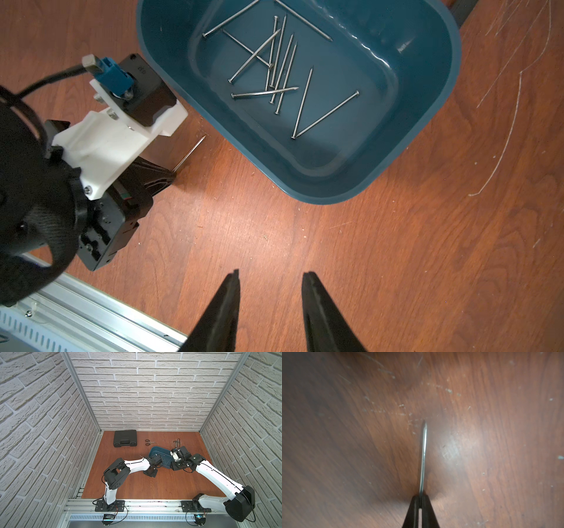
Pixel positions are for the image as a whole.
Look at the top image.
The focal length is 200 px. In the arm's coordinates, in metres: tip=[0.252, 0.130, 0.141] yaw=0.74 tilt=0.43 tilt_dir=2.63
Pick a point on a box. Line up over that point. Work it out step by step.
Box: pixel (442, 91)
Going straight down, the gripper lands at: (292, 216)
Offset right in the image ≈ 0.104 m
Offset up in the image ≈ 0.102 m
Image right, in the arm's axes = (cos(yaw), sin(yaw)) = (cos(0.74), sin(0.74)) = (0.738, 0.674)
Image up, in the arm's axes = (-sin(yaw), cos(yaw)) = (-0.674, 0.738)
Move = offset right × image right + offset up × image up = 0.104 × (0.738, 0.674) + 0.102 × (-0.674, 0.738) = (0.008, 0.145) m
New position = tip + move = (0.252, 0.130) + (0.008, 0.145) = (0.260, 0.275) m
Length of the move = √(0.008² + 0.145²) = 0.145 m
Lined up before the move (within 0.02 m)? 0.145 ≥ 0.02, so no
